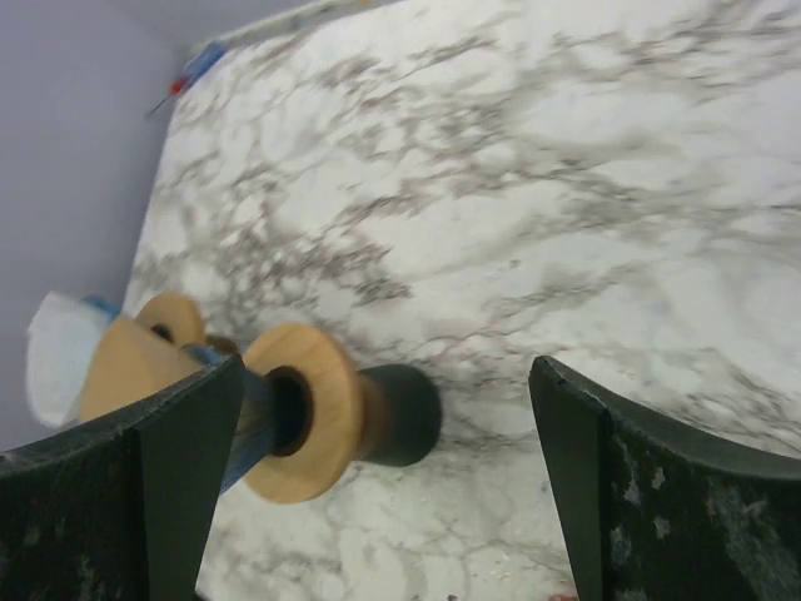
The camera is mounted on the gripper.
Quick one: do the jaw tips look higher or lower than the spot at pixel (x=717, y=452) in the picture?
higher
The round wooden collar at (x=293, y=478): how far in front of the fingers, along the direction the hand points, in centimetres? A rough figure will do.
4
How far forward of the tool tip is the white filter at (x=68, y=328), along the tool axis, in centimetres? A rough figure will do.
15
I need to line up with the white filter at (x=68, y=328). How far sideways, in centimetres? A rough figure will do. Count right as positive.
-25
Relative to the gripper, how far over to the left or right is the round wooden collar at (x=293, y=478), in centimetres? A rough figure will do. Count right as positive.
-7
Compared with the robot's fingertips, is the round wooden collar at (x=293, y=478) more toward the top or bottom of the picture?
bottom
